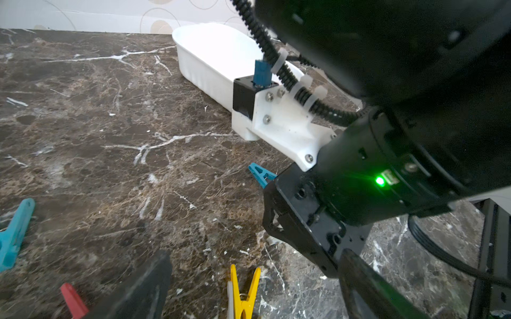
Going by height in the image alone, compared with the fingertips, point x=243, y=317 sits lower.
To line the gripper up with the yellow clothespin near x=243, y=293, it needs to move 1 cm to the left.
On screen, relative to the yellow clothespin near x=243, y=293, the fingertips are higher.
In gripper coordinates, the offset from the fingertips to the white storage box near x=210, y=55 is 10 cm to the left, 10 cm up and 41 cm forward.
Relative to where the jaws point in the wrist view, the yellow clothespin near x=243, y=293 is 11 cm down.
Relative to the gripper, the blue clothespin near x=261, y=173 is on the right.
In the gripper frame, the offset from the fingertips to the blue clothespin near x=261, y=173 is 1 cm to the right, 5 cm down and 16 cm forward.
